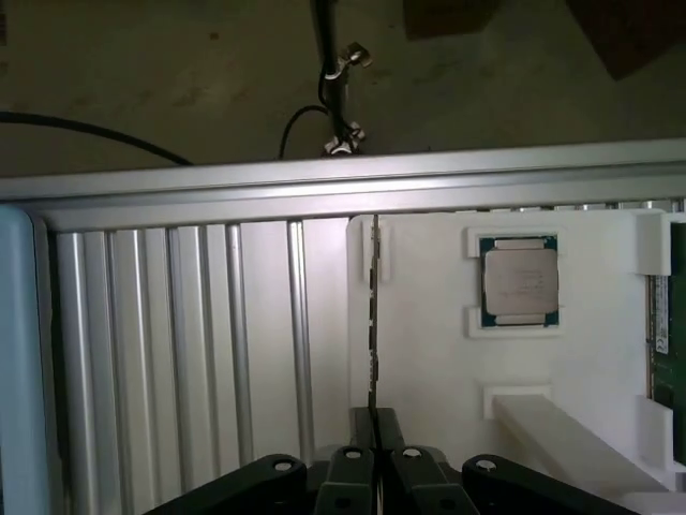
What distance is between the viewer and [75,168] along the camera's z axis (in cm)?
113.7

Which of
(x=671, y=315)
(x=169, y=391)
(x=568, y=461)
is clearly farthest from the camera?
(x=169, y=391)

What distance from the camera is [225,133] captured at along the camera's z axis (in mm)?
1126

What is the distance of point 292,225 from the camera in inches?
10.52

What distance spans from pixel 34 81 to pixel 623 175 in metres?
1.426

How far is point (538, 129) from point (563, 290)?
1007 millimetres

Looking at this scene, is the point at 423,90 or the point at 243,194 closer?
the point at 243,194

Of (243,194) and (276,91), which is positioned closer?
(243,194)

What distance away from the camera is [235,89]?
113.0 cm

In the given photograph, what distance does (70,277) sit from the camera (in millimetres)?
269

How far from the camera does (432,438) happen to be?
0.255 metres

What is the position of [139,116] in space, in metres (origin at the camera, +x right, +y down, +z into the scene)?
(-0.550, -0.397, 1.138)

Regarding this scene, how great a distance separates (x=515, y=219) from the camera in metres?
0.253

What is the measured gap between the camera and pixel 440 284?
0.837 feet

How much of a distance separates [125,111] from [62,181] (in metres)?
1.029

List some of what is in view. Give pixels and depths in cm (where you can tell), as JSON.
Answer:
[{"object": "square silver processor chip", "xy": [520, 281], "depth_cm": 24.1}, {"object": "raised white post", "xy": [557, 430], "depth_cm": 19.6}, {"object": "white holder", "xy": [429, 355], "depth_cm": 25.5}, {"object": "ram", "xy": [374, 311]}, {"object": "pale label", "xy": [661, 323], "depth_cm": 24.0}]

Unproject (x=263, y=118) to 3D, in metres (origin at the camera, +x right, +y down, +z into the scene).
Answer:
(-0.211, -0.384, 1.123)

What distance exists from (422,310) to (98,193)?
8.59 inches
